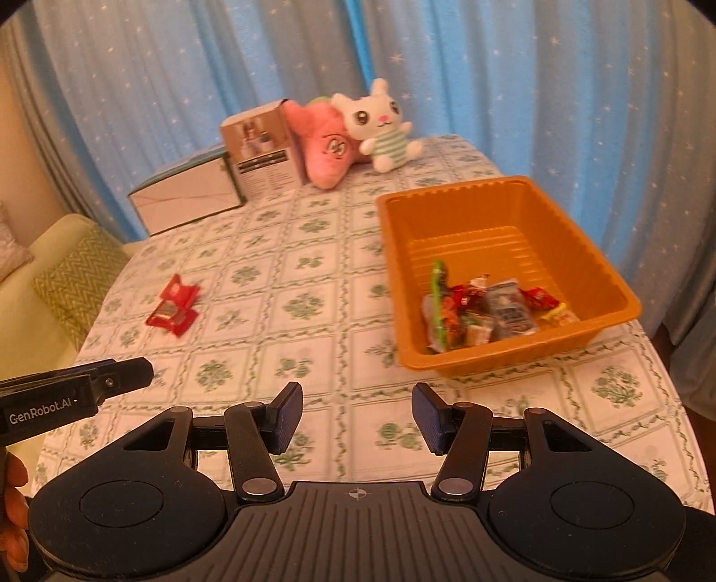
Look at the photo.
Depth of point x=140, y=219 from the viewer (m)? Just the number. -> 0.679
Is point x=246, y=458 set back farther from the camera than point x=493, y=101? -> no
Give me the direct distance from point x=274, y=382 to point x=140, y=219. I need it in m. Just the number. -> 0.633
